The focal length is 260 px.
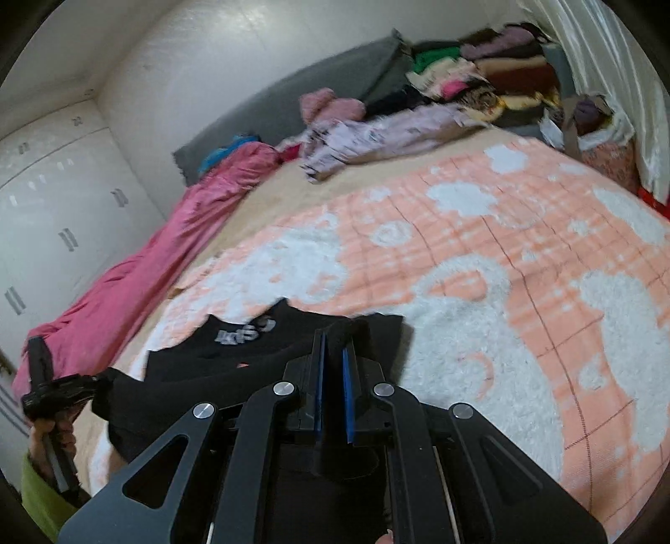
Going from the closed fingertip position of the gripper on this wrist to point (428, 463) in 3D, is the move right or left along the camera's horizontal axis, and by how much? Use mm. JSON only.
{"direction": "right", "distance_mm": 21}

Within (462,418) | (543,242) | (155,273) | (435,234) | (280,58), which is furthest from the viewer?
(280,58)

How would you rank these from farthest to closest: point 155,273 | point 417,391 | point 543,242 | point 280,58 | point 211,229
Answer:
point 280,58 → point 211,229 → point 155,273 → point 543,242 → point 417,391

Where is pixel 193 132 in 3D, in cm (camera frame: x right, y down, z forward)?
(-130.7, -133.3, 187.4)

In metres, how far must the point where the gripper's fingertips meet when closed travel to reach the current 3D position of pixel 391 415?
0.065

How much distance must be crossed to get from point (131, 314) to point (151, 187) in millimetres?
2468

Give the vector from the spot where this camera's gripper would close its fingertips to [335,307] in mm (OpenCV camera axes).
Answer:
(1, 1, 166)

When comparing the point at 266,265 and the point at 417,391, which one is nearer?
the point at 417,391

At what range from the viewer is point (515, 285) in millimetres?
196

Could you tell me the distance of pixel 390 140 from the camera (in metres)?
0.662

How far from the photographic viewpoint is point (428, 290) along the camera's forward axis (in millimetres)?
247

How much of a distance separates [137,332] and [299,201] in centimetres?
63.6

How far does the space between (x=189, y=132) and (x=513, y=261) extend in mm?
2628

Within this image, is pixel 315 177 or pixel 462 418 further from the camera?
pixel 315 177

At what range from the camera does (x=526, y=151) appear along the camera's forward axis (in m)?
0.368

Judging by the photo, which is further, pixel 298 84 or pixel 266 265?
pixel 298 84

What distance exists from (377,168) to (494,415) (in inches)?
25.13

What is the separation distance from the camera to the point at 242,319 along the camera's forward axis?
0.365m

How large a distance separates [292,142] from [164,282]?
1.275m

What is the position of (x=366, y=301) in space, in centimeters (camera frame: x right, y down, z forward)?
(3.6, 2.9, 27.8)

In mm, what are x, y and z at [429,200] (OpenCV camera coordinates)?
(157, -121, 388)

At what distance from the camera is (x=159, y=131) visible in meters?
1.855

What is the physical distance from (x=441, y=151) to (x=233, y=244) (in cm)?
62.4

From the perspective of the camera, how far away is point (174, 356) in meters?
0.317

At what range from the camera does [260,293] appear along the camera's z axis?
1.298 ft

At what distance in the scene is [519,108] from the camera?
2.898 feet

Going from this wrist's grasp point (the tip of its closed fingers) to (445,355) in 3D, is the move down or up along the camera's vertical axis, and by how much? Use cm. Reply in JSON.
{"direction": "down", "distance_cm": 2.9}
